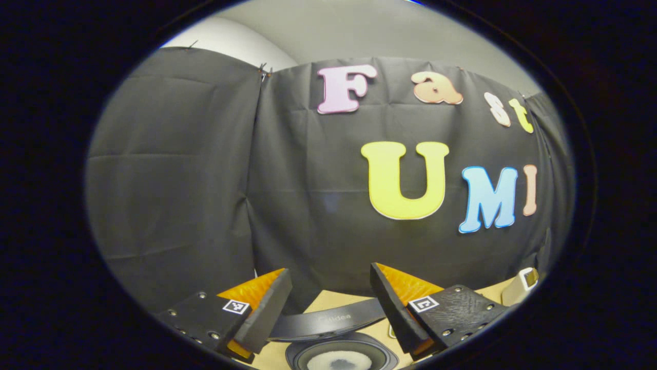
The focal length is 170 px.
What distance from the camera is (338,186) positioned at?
0.676 m

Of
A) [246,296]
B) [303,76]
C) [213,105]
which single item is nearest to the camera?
[246,296]

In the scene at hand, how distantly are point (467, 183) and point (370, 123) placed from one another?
52.8 centimetres

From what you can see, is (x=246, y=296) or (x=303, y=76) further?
(x=303, y=76)

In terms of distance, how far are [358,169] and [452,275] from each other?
0.768 meters

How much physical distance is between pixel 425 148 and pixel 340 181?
1.294 ft

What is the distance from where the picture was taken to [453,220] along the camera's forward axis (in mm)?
541

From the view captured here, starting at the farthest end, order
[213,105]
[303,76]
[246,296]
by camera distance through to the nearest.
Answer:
[303,76], [213,105], [246,296]

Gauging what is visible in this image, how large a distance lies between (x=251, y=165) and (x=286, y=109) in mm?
380

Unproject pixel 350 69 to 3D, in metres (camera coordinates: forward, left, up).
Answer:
(0.657, -0.115, 0.744)

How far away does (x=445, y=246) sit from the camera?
1.796ft

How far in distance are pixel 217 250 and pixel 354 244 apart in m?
0.605

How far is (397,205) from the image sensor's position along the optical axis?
60.7 cm

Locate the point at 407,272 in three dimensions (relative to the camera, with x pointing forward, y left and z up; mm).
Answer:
(589, -350, -419)

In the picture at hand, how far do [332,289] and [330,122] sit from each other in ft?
3.013

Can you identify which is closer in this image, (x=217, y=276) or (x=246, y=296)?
(x=246, y=296)

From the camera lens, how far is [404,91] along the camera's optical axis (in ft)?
1.922

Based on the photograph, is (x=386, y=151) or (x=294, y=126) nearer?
(x=386, y=151)

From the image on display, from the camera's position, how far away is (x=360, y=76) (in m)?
0.647

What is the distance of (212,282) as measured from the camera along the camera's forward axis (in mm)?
473

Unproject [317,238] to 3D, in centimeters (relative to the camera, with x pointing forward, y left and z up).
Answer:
(69.4, 4.9, -24.5)

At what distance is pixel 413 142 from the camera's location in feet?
1.940

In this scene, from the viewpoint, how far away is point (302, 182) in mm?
715
